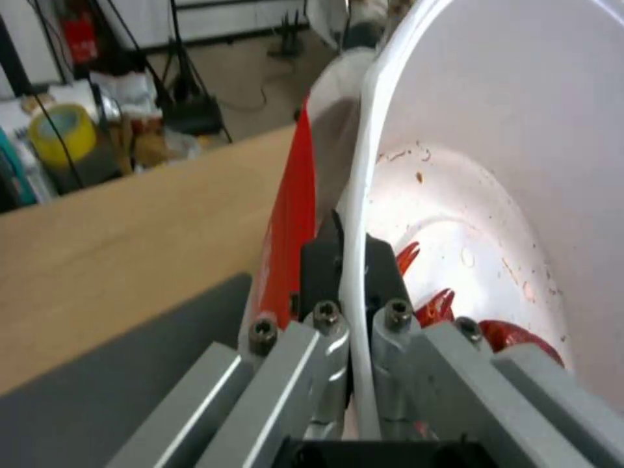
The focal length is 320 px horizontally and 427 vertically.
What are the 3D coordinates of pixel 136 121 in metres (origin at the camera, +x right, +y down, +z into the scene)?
(-0.879, -0.429, 1.575)

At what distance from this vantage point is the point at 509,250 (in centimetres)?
22.9

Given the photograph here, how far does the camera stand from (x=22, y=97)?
34.27 inches

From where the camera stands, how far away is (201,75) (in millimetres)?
2385

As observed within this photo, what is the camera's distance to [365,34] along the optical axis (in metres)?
1.707

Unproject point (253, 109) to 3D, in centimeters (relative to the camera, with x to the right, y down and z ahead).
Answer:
(-41.2, -66.8, 222.6)

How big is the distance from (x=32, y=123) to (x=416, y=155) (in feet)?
2.983

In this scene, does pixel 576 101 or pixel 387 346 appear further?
pixel 576 101

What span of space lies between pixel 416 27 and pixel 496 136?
123 millimetres

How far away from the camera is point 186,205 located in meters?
0.538

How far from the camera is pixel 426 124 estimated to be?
21.1 centimetres

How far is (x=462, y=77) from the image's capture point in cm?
19.9

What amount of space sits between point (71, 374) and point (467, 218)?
17.36 inches

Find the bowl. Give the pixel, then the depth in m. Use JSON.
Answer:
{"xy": [507, 162], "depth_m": 0.230}

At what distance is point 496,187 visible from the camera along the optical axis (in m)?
0.234

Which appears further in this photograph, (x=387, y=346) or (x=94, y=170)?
(x=94, y=170)

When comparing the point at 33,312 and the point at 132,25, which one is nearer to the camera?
the point at 33,312

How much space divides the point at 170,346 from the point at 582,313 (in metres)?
0.418
